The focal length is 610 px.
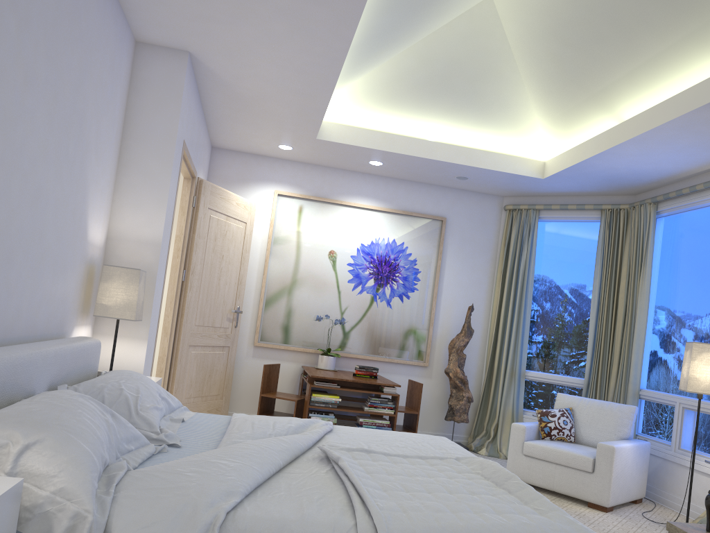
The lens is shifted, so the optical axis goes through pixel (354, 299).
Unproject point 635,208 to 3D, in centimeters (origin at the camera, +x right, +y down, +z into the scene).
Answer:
(241, -78, 529)

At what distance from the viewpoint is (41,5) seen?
215 centimetres

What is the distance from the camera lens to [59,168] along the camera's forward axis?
2.56 m

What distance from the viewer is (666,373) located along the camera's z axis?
191 inches

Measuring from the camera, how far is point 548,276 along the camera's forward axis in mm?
5888

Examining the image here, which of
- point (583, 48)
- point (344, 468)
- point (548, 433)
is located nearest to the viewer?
point (344, 468)

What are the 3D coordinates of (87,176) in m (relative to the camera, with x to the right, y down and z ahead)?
(-1.29, -0.59, 2.97)

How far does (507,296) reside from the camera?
594 centimetres

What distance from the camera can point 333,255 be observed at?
5829 mm

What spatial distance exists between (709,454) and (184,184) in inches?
167

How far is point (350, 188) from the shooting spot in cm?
588

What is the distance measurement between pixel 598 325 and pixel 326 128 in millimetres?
2934

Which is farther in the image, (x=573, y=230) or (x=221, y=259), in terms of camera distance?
(x=573, y=230)

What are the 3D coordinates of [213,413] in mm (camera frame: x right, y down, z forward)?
(-1214, 978, 5283)

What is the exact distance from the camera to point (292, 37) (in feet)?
10.7

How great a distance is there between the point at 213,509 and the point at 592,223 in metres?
5.03

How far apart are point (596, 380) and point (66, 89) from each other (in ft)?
15.4

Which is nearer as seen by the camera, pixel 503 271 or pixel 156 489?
pixel 156 489

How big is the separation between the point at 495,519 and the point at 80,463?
112 cm

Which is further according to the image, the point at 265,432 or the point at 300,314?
the point at 300,314

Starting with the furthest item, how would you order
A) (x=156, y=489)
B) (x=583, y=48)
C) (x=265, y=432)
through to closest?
(x=583, y=48) → (x=265, y=432) → (x=156, y=489)

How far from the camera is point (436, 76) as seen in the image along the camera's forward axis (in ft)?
15.6

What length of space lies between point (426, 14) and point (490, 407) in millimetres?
3538
